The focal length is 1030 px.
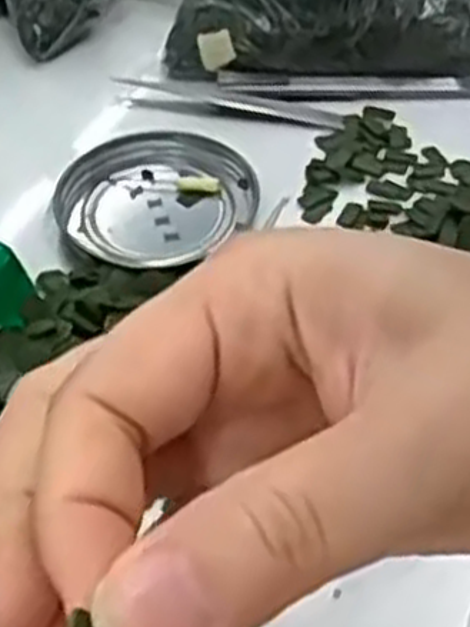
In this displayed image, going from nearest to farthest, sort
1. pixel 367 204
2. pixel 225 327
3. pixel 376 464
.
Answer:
1. pixel 376 464
2. pixel 225 327
3. pixel 367 204

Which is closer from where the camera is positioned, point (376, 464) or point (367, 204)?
point (376, 464)

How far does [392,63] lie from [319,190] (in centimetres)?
8.2

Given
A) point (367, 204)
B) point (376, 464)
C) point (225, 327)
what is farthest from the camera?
point (367, 204)

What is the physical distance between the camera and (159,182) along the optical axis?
0.425 meters

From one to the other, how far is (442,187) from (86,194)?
146 mm

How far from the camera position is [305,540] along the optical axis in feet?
0.491

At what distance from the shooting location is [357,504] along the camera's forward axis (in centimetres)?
15.1

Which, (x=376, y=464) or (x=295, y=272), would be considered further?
(x=295, y=272)

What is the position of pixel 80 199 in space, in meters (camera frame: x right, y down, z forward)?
(-0.063, -0.047, 0.419)

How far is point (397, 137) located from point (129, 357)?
29.2 centimetres

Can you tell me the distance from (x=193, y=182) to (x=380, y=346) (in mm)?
259

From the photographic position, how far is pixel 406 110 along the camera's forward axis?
17.91 inches

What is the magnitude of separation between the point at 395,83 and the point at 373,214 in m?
0.082

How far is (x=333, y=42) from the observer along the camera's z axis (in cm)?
45.1

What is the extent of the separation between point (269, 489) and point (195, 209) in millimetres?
271

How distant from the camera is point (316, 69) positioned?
0.458m

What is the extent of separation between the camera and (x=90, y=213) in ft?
1.356

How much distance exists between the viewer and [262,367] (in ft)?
0.593

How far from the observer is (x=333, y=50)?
45.3cm

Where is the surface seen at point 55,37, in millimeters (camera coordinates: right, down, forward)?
(-85, -131, 481)

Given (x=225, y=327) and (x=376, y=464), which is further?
(x=225, y=327)

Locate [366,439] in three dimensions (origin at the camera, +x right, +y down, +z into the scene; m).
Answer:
(0.020, 0.019, 0.157)
